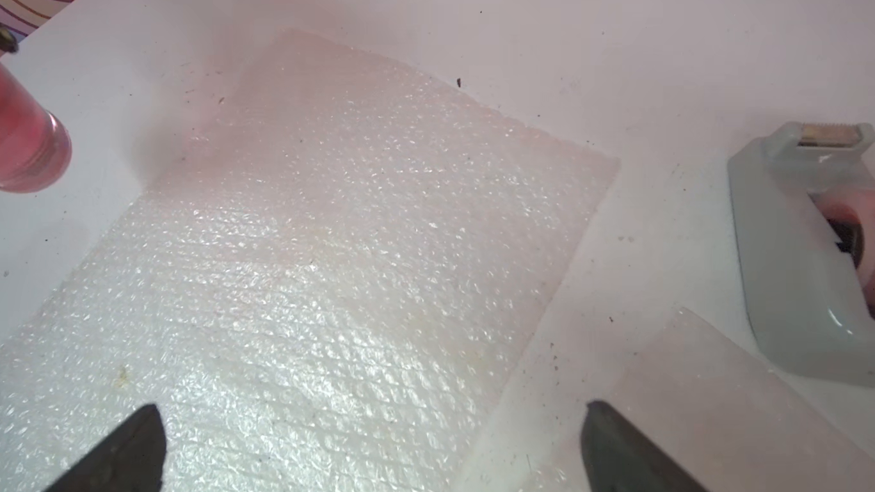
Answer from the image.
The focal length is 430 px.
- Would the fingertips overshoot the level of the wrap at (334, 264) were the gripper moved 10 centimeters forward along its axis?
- No
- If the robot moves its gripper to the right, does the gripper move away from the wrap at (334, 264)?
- Yes
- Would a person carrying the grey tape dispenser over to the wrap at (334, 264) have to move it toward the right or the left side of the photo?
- Left
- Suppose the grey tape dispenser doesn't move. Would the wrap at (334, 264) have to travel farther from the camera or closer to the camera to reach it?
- Closer
